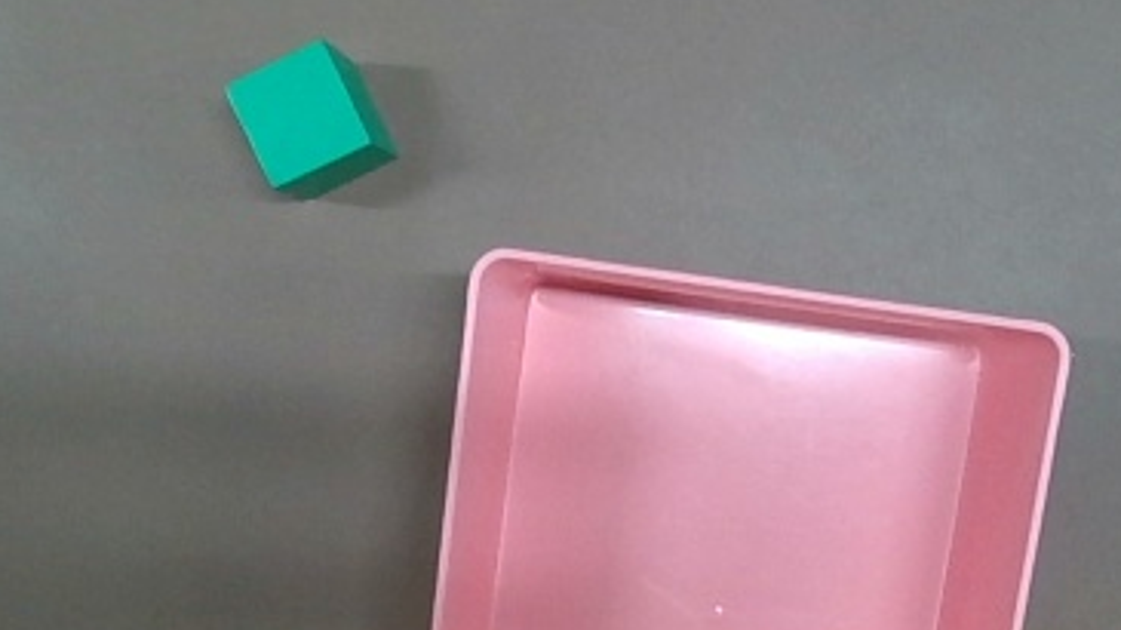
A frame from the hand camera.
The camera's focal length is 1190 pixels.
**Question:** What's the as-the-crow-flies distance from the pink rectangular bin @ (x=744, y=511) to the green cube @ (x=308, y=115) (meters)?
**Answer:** 0.270

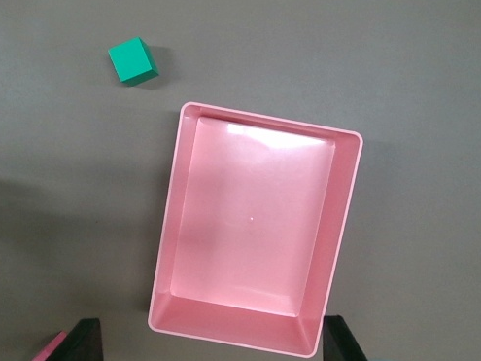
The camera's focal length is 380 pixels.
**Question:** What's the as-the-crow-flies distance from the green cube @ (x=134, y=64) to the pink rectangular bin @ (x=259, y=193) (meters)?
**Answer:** 0.268

